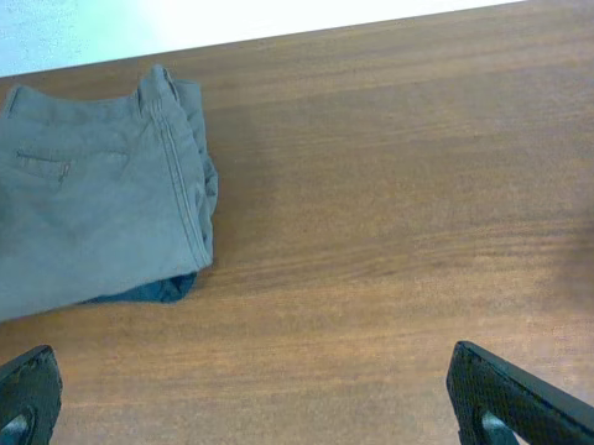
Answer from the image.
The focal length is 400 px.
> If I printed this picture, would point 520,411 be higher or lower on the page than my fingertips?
In the picture, point 520,411 appears lower than the fingertips.
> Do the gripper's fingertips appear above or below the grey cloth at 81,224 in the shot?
In the shot, the gripper's fingertips are below the grey cloth at 81,224.
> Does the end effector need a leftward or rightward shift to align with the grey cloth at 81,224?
Going by the photo, left.
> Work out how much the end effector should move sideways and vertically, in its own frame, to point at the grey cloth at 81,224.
Move the gripper 16.0 centimetres to the left and 8.9 centimetres down.
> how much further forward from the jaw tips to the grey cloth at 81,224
About 25.5 centimetres.
